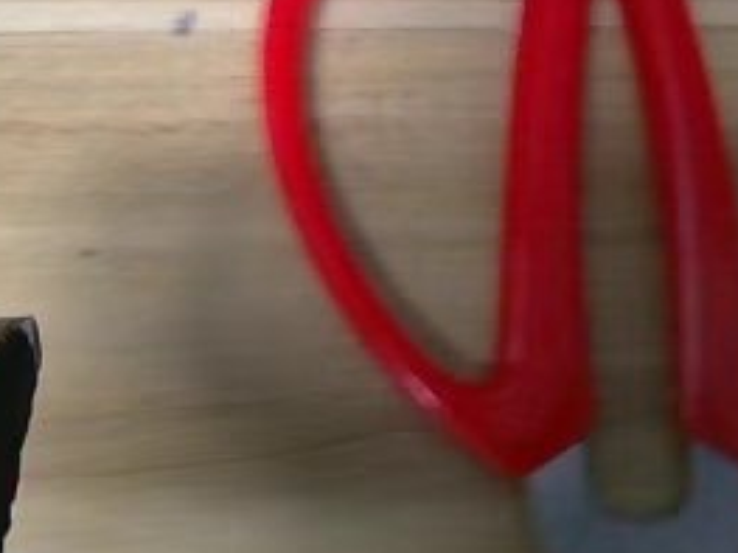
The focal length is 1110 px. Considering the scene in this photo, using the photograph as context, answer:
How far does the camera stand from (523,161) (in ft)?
0.460

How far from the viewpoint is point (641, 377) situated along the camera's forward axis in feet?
0.460

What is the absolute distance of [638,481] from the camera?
136 mm

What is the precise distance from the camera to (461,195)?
0.147 m

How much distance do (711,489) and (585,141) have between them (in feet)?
0.153

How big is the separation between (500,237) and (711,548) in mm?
44

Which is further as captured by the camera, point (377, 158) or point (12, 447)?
point (377, 158)

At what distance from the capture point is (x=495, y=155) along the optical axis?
0.150 metres

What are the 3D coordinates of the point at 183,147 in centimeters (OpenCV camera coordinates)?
(-2.5, -1.7, 14.8)

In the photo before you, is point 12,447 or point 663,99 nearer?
point 12,447

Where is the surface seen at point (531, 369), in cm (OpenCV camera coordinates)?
(1.9, 1.1, 13.3)

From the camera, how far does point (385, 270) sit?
0.143 meters

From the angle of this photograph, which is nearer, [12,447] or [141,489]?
[12,447]

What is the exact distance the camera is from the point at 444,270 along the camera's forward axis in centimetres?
14.4

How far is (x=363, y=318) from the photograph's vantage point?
0.134m

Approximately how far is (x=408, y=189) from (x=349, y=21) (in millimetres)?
25

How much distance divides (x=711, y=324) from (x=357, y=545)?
0.051 meters

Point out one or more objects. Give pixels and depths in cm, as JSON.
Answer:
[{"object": "red scissors", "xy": [613, 141], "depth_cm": 14.8}]
